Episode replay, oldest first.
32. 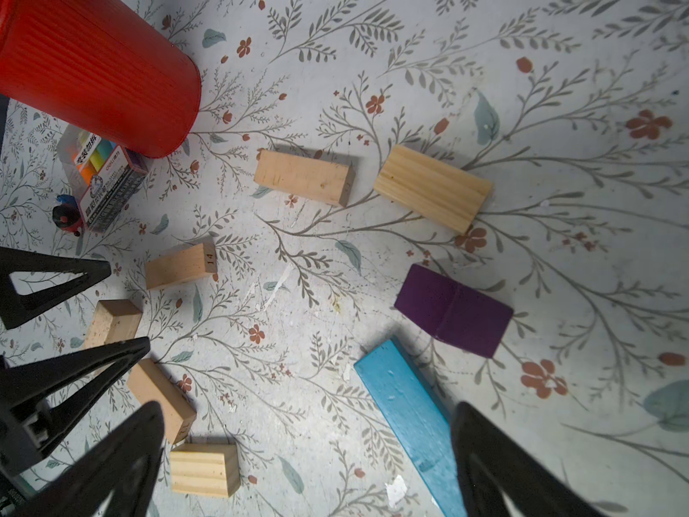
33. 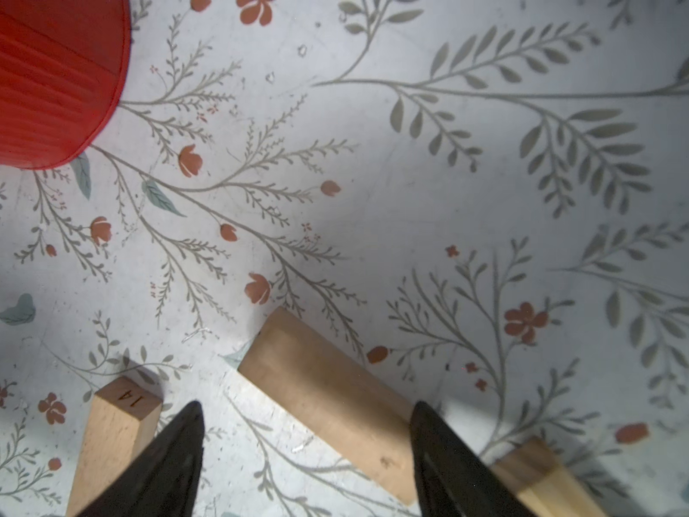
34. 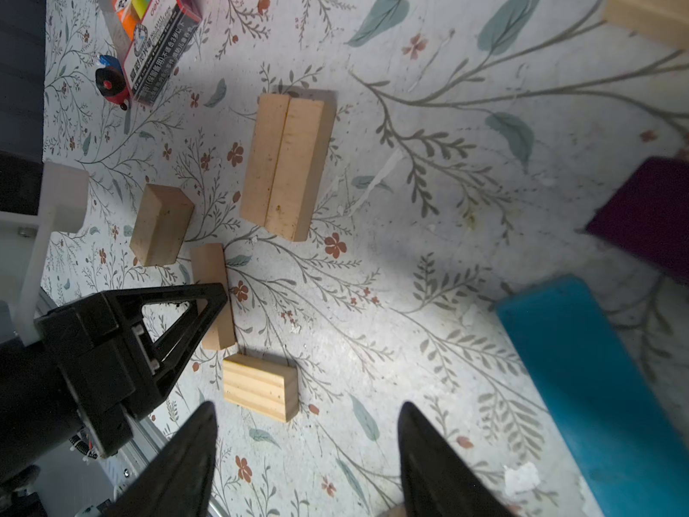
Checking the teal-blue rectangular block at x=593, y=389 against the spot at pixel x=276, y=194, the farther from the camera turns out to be the spot at pixel x=276, y=194.
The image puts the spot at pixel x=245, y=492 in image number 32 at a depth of two hundred seventeen millimetres.
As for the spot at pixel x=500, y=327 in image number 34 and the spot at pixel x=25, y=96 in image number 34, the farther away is the spot at pixel x=25, y=96 in image number 34.
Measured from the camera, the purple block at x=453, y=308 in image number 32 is one hundred fifty-four millimetres away.
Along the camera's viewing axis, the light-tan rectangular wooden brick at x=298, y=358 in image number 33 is one hundred two millimetres out.
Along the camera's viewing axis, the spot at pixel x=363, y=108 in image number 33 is one hundred three millimetres out.
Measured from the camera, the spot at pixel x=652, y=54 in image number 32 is one hundred sixty-one millimetres away.
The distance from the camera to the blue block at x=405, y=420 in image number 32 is one hundred seventy-two millimetres.
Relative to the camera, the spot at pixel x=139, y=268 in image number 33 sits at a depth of one hundred eighteen millimetres.
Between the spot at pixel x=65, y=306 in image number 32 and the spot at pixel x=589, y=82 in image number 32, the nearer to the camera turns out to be the spot at pixel x=589, y=82 in image number 32.
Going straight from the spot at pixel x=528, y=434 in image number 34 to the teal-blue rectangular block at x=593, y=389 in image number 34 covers thirty-six millimetres.
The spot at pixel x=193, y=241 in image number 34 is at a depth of two hundred thirty-nine millimetres.
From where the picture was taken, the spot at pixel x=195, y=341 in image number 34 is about one hundred eighty-three millimetres away.
